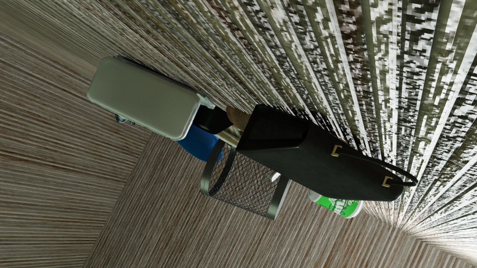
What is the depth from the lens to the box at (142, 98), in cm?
64.4
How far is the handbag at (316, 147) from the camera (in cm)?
42.1
